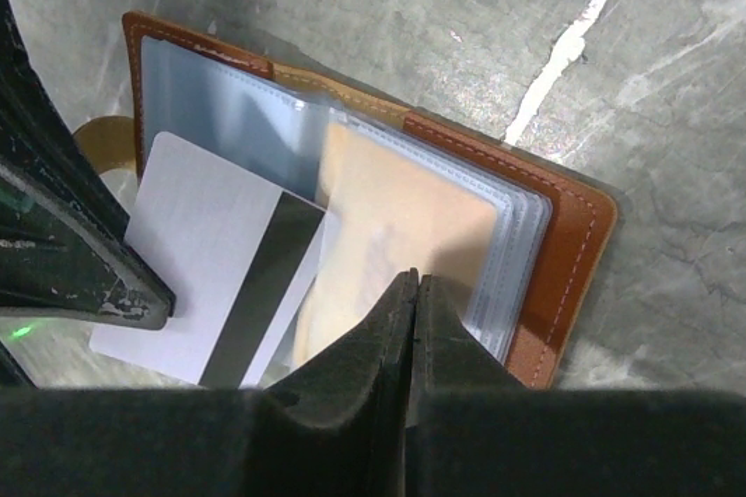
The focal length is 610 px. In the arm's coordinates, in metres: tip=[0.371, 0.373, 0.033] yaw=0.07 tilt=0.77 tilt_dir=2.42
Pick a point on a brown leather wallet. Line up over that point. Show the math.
Brown leather wallet: pixel (111, 139)
Spot straight below the gripper: (458, 261)
Offset right in the image ~ -0.138 m
Offset up in the image ~ 0.018 m
Image right, in the arm's axes = (cos(yaw), sin(yaw)) = (cos(0.07), sin(0.07)) = (0.998, 0.070)
Image up, in the arm's axes = (-sin(yaw), cos(yaw)) = (-0.070, 0.998)
Move = offset right * image right + offset up * image up = -0.138 * (0.998, 0.070) + 0.018 * (-0.070, 0.998) = (-0.139, 0.008) m
Target = tip + move = (0.371, 0.373) + (-0.139, 0.008) = (0.232, 0.381) m
Length of the move = sqrt((-0.139)**2 + 0.008**2) = 0.139 m
Lined up before moving (within 0.02 m)? 0.139 >= 0.02, so no
